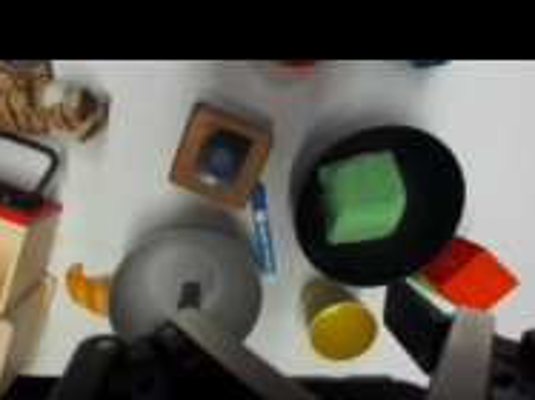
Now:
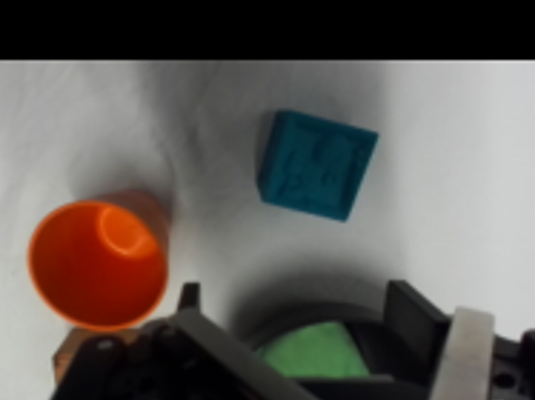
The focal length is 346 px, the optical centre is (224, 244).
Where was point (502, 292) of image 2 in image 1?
[494, 184]
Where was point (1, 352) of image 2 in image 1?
[133, 102]
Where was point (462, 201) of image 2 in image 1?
[498, 104]
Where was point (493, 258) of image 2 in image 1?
[500, 155]
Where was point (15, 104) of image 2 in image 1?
out of view
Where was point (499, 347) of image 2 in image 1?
on the gripper
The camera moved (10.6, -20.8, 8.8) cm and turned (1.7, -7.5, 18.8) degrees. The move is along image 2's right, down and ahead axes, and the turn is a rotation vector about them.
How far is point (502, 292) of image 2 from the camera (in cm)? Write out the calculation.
Same point in image 1: (494, 184)
Lens distortion: small
Corrected for the turn = (494, 184) rotated by (-1.7, 7.5, -18.8) degrees = (534, 88)
Parallax in y = 88 − 292 = -204 px
Pixels from centre = 88 − 244 = -156 px
Depth = (focal length × move down − pixels from centre × move ahead) / parallax = (346 × (-20.8) − (-156) × 8.8) / (-204) = (-7196.8 − (-1372.8)) / (-204) = -5824 / (-204) = 28.5 cm
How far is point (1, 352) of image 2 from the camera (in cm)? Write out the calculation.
Same point in image 1: (133, 102)
Lens distortion: small
Corrected for the turn = (133, 102) rotated by (-1.7, 7.5, -18.8) degrees = (143, 146)
Parallax in y = 146 − 352 = -206 px
Pixels from centre = 146 − 244 = -98 px
Depth = (focal length × move down − pixels from centre × move ahead) / parallax = (346 × (-20.8) − (-98) × 8.8) / (-206) = (-7196.8 − (-862.4)) / (-206) = -6334.4 / (-206) = 30.7 cm
